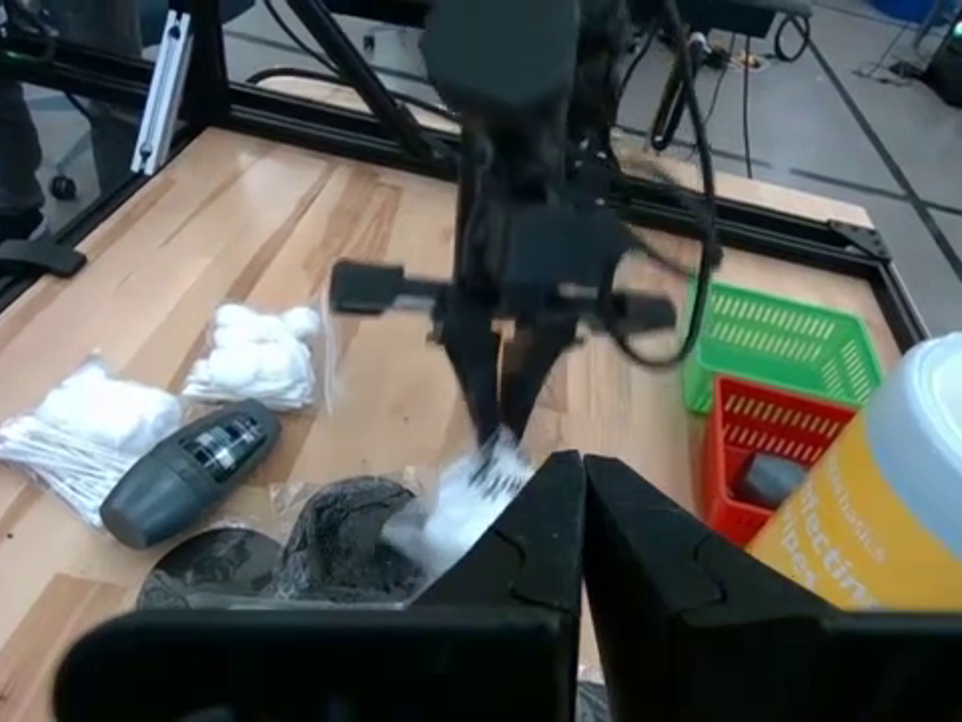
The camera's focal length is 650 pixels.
Suppose I mirror this picture across its vertical axis. Would the red basket at [766, 420] then appear on the left or right? left
Swinging the camera left or right: which one points it more at the red basket at [766, 420]? right
